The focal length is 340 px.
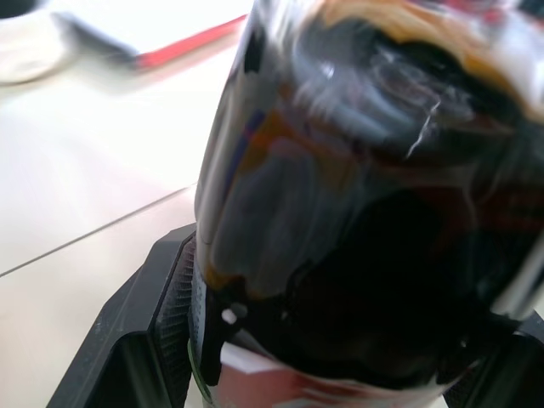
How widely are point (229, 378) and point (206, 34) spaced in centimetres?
25.7

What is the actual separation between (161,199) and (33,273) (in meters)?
0.067

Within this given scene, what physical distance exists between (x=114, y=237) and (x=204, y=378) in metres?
0.121

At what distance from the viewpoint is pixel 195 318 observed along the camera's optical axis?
63mm

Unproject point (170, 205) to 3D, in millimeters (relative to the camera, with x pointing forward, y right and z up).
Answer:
(184, -56, 0)

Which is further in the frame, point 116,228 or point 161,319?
point 116,228

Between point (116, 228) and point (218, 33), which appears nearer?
point (116, 228)

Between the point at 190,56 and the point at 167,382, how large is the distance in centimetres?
25.5

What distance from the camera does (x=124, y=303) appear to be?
2.47 inches

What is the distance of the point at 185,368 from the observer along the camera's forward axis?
6.8 cm

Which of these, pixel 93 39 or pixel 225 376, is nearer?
pixel 225 376

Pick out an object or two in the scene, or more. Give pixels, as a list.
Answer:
- pale table (93,188)
- cola bottle (366,221)

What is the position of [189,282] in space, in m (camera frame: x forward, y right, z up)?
(0.068, -0.017, -0.016)

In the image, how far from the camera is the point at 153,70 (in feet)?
0.813

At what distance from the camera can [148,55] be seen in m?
0.240

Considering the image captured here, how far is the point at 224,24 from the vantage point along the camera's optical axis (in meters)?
0.259

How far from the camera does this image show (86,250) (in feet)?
0.522

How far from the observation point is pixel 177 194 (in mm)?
189
